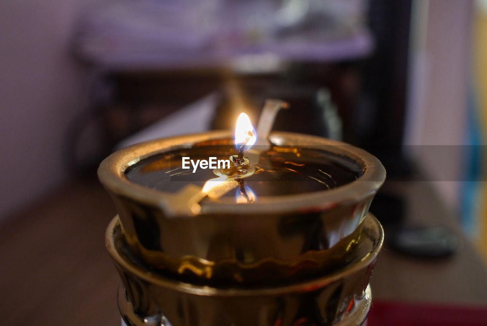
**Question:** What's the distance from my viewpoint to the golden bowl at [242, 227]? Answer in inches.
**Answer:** 5.7 in.

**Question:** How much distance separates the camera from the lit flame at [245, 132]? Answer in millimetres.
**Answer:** 184 mm, roughly.

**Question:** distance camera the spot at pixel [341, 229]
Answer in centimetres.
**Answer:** Looks like 15.5 cm.

